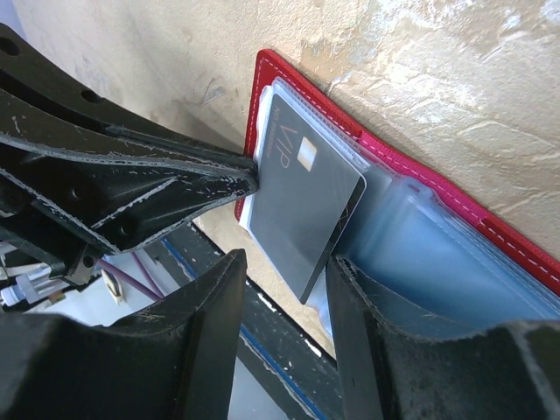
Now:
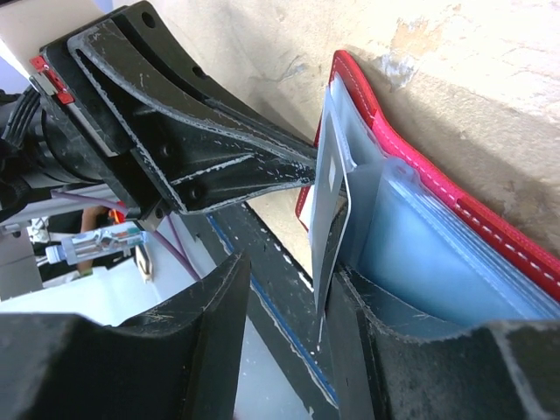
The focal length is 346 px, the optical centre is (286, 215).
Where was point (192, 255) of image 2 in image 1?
[157, 276]
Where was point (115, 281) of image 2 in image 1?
[89, 300]
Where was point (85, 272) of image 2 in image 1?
[57, 298]
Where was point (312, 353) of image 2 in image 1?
[286, 369]
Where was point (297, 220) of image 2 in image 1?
[247, 243]
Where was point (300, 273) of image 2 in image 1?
[259, 294]
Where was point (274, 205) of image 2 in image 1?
[221, 228]
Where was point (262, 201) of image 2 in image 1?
[210, 225]
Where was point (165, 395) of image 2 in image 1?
on the gripper
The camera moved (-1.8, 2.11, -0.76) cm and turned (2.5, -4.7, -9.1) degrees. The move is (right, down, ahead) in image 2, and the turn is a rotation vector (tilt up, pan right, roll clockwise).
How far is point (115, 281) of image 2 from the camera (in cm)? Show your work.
In image 1: (89, 300)
Lens distortion: small
Without the rotation = (89, 300) rotated by (-2.5, 4.7, 9.1) degrees = (112, 283)
Parallax in x = 112 - 115 = -3 px, too small to triangulate
Depth ≈ 271.5 cm
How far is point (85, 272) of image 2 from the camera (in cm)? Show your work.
In image 1: (57, 298)
Lens distortion: small
Without the rotation = (57, 298) rotated by (-2.5, 4.7, 9.1) degrees = (83, 276)
Parallax in y = 276 - 272 = 4 px, too small to triangulate
Depth ≈ 238.1 cm
